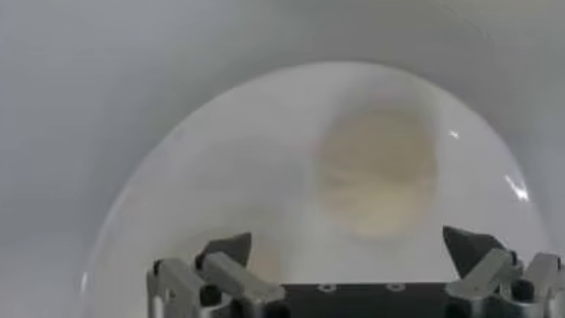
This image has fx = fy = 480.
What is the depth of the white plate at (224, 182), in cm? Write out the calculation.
Actual span ≈ 27.0 cm
Opposite edges: (87, 274), (493, 133)
Span in the image = √((493 - 87)² + (274 - 133)²) = 430 px
Depth = focal length × actual span / span in the image = 480 × 27.0 / 430 = 30.1 cm
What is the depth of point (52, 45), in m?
0.27
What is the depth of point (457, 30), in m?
0.35
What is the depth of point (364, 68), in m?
0.30
